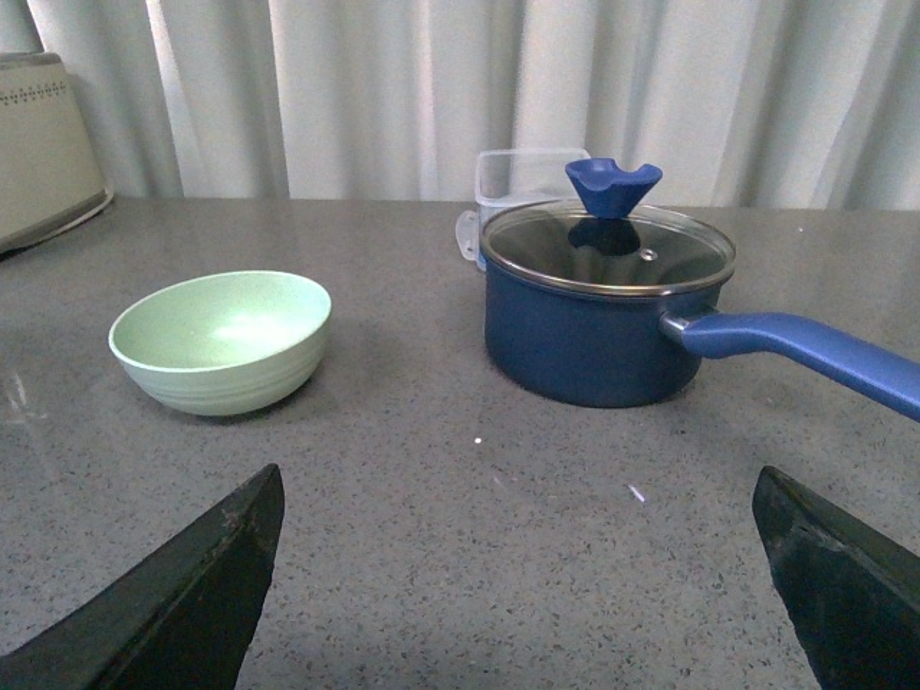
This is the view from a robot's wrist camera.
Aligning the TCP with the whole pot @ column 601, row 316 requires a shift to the right.
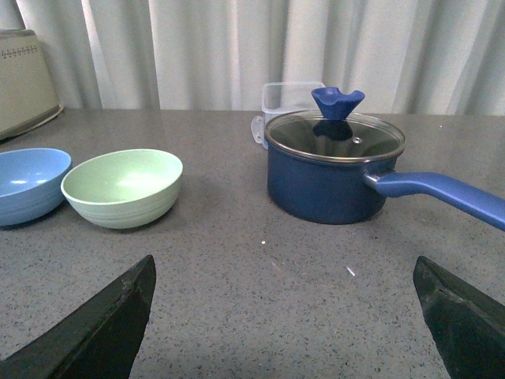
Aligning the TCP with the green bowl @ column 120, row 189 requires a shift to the left.
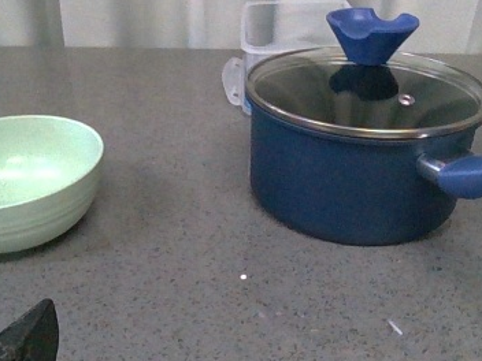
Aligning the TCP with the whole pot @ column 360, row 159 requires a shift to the right.
